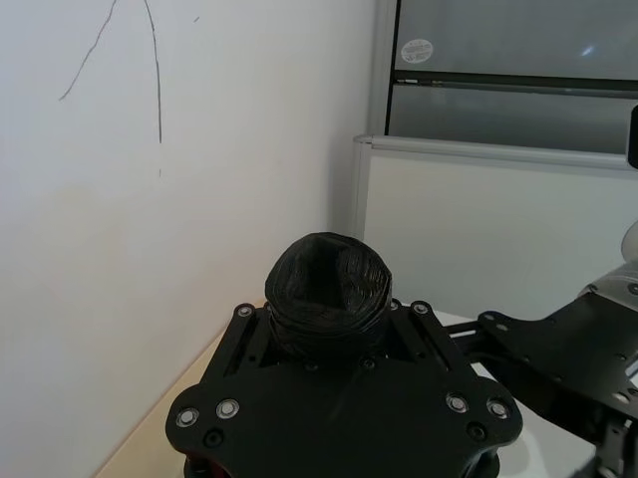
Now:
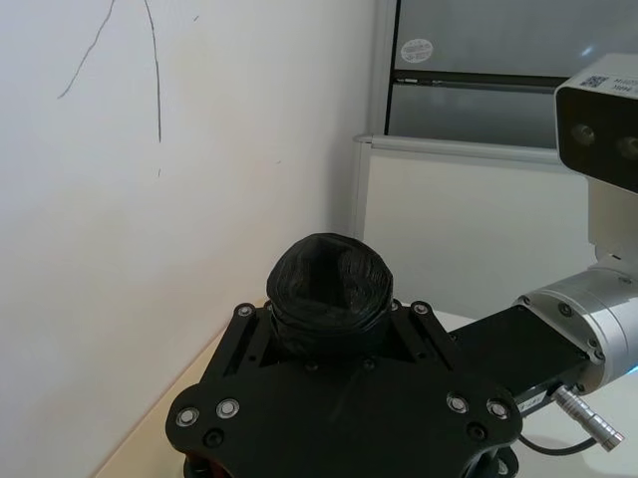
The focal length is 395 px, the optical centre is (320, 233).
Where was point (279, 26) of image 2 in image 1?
[280, 27]
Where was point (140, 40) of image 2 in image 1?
[140, 41]
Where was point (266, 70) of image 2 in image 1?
[267, 70]
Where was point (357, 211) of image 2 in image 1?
[357, 211]
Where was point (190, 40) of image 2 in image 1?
[191, 41]
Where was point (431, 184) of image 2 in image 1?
[431, 185]
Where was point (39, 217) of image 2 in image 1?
[39, 219]
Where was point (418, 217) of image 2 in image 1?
[418, 217]
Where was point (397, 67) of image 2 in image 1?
[397, 67]
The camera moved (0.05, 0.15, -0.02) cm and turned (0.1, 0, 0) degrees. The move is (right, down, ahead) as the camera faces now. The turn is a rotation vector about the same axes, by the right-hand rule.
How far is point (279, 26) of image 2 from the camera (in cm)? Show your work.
Match in image 1: (280, 27)
Lens distortion: small
Without the rotation = (280, 27) rotated by (-0.1, 0, 0) degrees = (280, 28)
Parallax in y = 28 - 26 = 2 px, too small to triangulate
Depth ≈ 41.0 cm
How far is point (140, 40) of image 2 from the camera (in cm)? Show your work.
Match in image 1: (140, 41)
Lens distortion: small
Without the rotation = (140, 41) rotated by (-0.1, 0, 0) degrees = (140, 42)
Parallax in y = 42 - 40 = 2 px, too small to triangulate
Depth ≈ 24.4 cm
